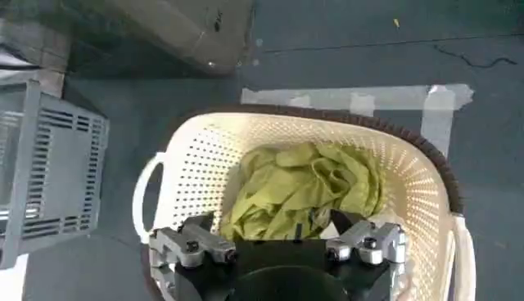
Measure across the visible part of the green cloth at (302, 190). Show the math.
True size: about 20.2 cm
Opposite edges: (239, 190), (386, 190)
Apparent size = 386 - 239 = 147 px
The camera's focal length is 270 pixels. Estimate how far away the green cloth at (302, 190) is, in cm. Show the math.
Distance from the camera = focal length * true size / apparent size = 270 * 20.2 / 147 = 37.1 cm
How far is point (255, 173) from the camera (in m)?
0.406
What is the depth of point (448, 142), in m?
0.345
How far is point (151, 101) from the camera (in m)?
0.596
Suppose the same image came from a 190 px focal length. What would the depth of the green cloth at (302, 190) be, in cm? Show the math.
Distance from the camera = focal length * true size / apparent size = 190 * 20.2 / 147 = 26.1 cm
